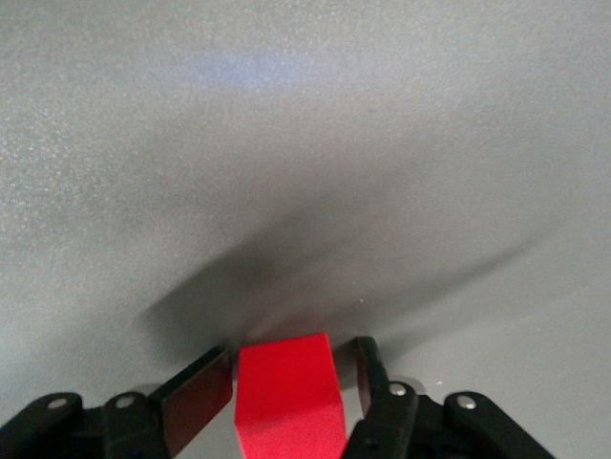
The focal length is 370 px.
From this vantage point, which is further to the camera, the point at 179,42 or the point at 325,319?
the point at 325,319

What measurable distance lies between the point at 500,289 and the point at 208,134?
127 mm

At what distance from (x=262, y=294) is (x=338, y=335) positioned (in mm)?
36

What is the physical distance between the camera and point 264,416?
0.381 feet

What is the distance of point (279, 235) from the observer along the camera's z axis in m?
0.128

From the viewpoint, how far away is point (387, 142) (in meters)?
0.121

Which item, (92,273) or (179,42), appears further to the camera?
(92,273)

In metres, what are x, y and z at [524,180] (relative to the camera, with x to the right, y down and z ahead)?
(0.078, -0.018, 0.133)

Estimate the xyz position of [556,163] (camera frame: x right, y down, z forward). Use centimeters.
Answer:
(8.9, -2.4, 13.2)

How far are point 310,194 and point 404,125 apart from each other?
3.8 centimetres

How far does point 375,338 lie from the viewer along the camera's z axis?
0.151 m

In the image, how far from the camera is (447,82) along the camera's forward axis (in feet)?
0.381

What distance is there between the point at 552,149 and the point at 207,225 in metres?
0.123

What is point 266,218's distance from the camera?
12.5 centimetres

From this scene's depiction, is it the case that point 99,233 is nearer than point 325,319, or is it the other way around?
point 99,233

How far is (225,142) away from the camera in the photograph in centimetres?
11.4

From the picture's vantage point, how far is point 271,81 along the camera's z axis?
109 mm
